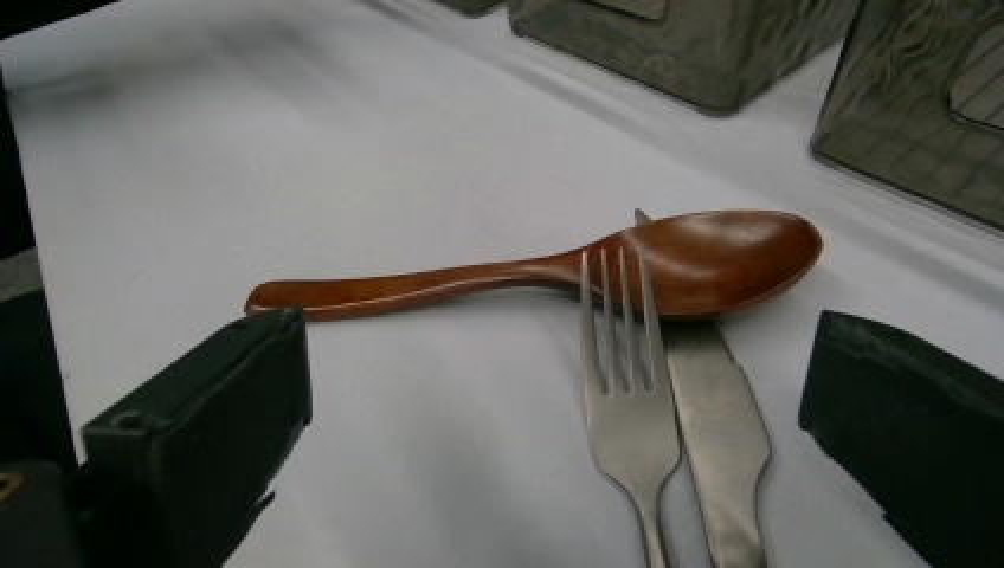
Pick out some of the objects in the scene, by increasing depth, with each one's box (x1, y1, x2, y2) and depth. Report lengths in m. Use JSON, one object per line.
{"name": "silver metal knife", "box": [663, 322, 772, 568], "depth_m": 0.130}
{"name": "silver metal fork", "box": [580, 248, 680, 568], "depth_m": 0.138}
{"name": "brown wooden spoon", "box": [244, 211, 822, 322], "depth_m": 0.147}
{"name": "transparent gray plastic container", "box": [812, 0, 1004, 230], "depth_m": 0.160}
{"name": "transparent gray plastic container", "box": [507, 0, 857, 116], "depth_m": 0.204}

